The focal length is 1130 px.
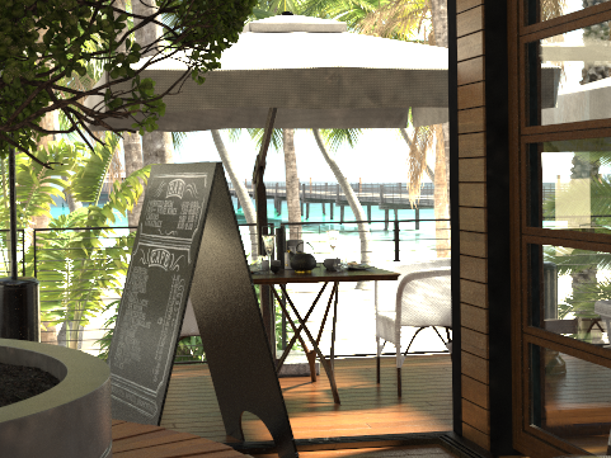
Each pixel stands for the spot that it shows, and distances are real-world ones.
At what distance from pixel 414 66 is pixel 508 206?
976mm

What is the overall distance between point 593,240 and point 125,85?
2.34 meters

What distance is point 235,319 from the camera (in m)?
5.26

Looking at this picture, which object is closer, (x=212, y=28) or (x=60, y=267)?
(x=212, y=28)

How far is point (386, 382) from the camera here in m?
7.25

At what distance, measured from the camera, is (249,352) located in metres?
5.23

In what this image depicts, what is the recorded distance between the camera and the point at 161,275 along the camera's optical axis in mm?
5118

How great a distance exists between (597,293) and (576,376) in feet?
1.34

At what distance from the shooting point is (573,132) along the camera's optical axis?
4726 millimetres

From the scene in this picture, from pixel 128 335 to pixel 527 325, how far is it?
6.03 feet

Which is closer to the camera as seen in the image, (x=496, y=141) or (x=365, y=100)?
(x=496, y=141)

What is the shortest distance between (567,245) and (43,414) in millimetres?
3018

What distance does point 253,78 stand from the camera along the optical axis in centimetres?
563

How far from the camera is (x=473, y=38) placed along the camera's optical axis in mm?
5361

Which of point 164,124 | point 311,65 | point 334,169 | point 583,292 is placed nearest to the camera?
point 583,292

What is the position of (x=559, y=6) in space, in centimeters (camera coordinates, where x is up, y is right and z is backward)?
(94, 107, -483)

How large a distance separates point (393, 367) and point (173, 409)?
194cm

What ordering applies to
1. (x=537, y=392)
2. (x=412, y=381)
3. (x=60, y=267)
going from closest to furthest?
(x=537, y=392), (x=412, y=381), (x=60, y=267)

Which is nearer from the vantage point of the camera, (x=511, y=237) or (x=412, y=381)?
(x=511, y=237)

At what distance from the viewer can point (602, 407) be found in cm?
459

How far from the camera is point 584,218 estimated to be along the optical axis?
15.3ft

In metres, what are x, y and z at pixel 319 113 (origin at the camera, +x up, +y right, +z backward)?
(0.84, 0.10, -8.18)

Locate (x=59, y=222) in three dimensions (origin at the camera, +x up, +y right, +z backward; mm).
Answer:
(80, -3153, -14216)
